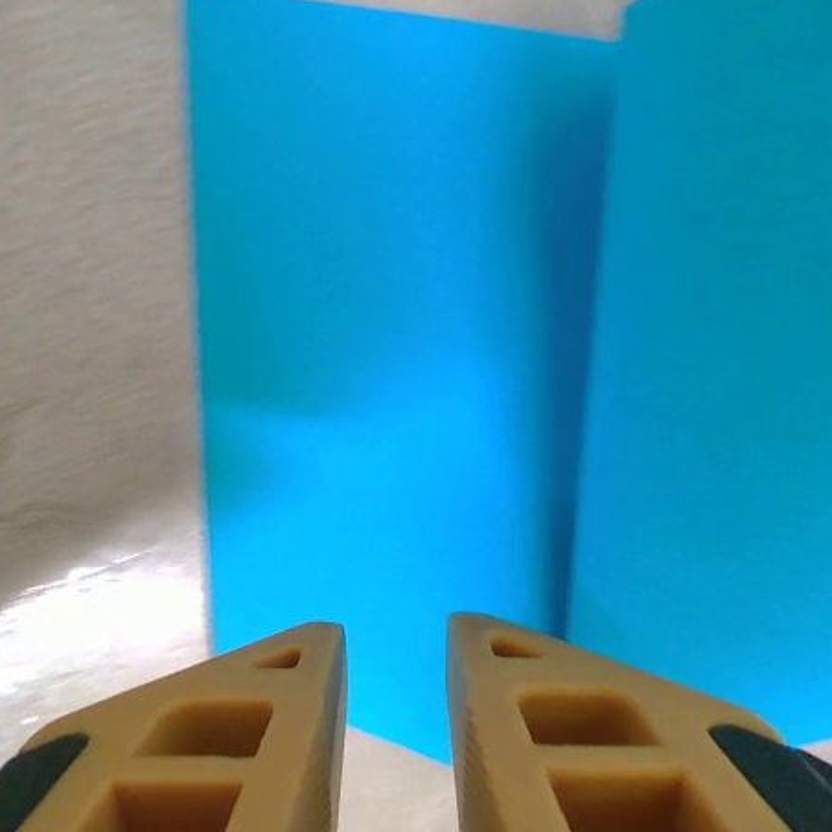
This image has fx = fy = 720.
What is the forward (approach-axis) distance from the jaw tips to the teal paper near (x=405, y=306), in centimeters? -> Approx. 4.1cm.
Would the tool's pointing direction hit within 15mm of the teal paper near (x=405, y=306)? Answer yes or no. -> no
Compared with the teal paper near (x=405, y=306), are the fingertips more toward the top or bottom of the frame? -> Bottom.
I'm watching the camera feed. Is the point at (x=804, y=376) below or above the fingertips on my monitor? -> Above.
